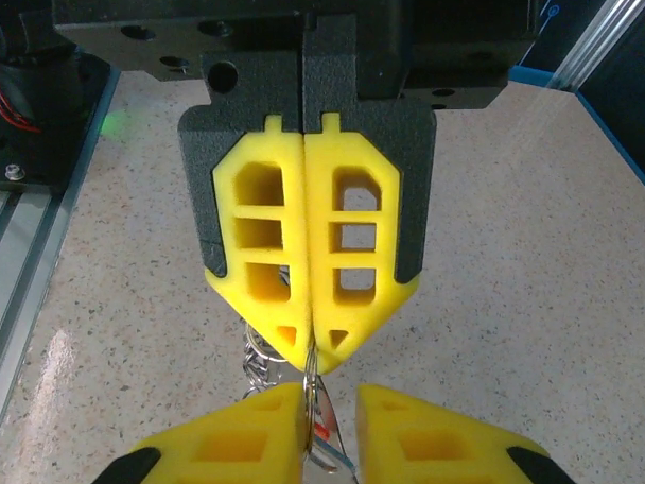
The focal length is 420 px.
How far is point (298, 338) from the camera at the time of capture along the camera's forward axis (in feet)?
0.335

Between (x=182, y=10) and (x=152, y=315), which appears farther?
(x=152, y=315)

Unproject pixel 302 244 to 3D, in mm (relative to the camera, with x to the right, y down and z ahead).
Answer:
(-4, 1, 92)

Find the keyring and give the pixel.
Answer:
(312, 385)

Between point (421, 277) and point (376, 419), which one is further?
point (421, 277)

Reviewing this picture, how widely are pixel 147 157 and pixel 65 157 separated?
0.223ft

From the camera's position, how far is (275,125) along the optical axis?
0.277ft

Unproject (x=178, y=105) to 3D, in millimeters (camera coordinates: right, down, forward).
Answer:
(-156, -148, 452)

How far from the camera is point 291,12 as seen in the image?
7.7 centimetres

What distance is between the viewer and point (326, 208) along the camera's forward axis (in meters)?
0.088

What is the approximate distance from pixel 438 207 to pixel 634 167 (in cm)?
40.4

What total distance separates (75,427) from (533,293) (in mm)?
395

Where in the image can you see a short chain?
(258, 351)

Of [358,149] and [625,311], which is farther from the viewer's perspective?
[625,311]

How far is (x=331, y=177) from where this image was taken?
8.6 cm

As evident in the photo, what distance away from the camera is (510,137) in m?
0.579

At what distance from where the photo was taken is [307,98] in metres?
0.080

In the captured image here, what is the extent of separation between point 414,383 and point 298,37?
288 millimetres

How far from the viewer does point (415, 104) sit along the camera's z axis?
0.256 feet
